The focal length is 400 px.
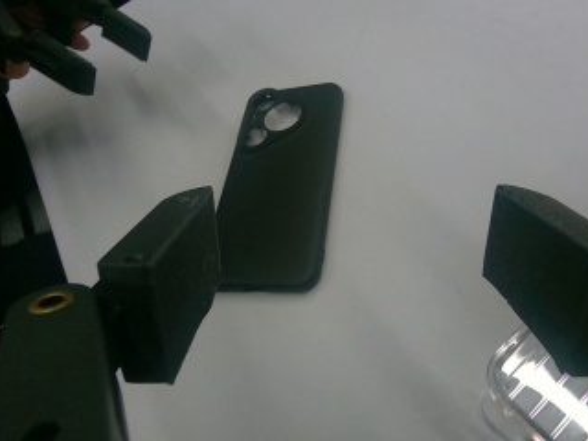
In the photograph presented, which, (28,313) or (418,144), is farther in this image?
(418,144)

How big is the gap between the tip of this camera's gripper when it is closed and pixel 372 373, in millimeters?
107

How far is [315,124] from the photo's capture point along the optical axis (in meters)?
0.28

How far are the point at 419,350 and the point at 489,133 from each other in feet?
0.47

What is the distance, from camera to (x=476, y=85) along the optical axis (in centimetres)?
26.4

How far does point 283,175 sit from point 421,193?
8.9 centimetres

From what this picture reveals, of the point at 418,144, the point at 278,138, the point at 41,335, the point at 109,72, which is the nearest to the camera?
the point at 41,335

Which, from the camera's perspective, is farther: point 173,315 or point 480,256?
point 480,256

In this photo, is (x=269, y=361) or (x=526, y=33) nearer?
(x=269, y=361)

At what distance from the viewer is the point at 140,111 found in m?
0.38

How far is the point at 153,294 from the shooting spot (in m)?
0.07

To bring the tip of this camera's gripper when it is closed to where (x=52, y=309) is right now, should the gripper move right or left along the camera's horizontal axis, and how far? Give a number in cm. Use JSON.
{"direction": "left", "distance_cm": 5.8}

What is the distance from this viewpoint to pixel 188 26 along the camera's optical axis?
43.7 cm

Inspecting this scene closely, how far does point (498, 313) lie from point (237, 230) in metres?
0.15

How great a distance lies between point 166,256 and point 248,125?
23.7 cm

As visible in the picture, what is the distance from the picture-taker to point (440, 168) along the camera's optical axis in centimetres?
24.0

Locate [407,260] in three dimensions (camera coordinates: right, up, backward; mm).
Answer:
(62, -22, -216)

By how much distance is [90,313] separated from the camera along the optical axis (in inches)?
2.69

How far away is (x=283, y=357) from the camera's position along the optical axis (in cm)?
21.2

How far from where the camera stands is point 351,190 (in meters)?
0.25

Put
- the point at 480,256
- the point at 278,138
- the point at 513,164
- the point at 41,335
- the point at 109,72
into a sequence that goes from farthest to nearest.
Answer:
the point at 109,72 → the point at 278,138 → the point at 513,164 → the point at 480,256 → the point at 41,335

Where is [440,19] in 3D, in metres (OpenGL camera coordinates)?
(0.118, 0.162, -0.312)

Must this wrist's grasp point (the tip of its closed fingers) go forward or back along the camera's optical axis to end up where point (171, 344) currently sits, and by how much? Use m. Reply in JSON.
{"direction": "back", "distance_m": 0.033}

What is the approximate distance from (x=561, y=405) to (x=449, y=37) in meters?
0.26

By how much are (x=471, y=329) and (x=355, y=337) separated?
0.06 metres

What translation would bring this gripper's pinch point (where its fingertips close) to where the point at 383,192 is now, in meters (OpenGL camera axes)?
(0.038, 0.024, -0.133)

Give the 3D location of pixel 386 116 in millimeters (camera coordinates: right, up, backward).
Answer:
(66, 73, -276)
